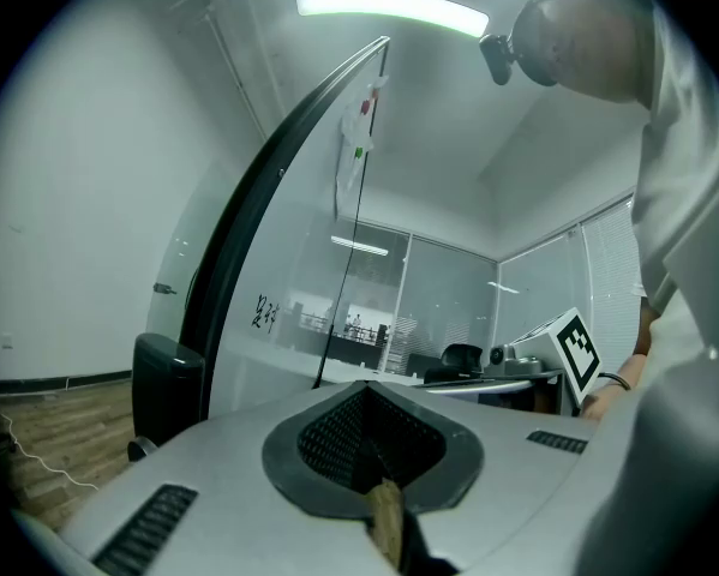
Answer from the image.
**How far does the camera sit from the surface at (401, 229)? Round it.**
Somewhere near 2.1 m.

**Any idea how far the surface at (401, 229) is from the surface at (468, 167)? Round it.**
About 1.6 m.

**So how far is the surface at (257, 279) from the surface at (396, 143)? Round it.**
Roughly 2.9 m in a straight line.

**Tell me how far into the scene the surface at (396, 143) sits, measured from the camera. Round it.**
Approximately 2.1 m.

